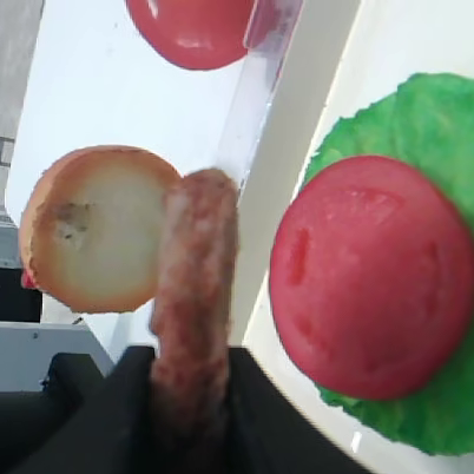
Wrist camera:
Teleop here, how wide is the red tomato slice so I can set the jaws? Use cm. Answer in JSON. Answer: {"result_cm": 8.0}
From the camera, how far is the dark reddish-brown meat patty? Use cm. Answer in JSON. Answer: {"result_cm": 10.1}
How far are the red tomato slice near (373, 277) and the dark reddish-brown meat patty near (193, 305) from each other? Use cm. Answer in JSON. Answer: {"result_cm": 11.0}
